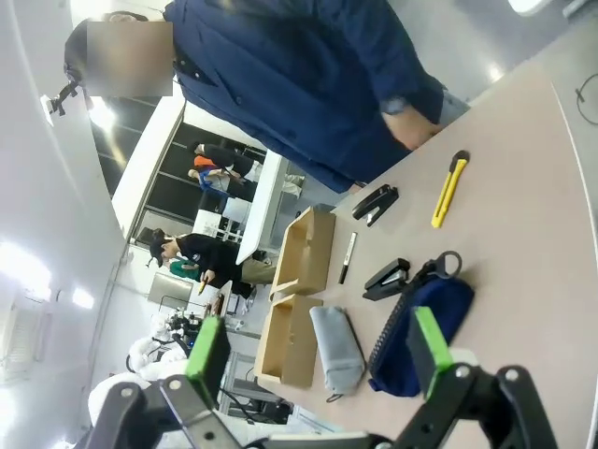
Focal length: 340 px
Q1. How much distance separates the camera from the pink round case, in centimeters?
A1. No pink round case in view

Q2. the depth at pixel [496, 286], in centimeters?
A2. 39.9

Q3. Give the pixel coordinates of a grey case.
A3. [338, 349]

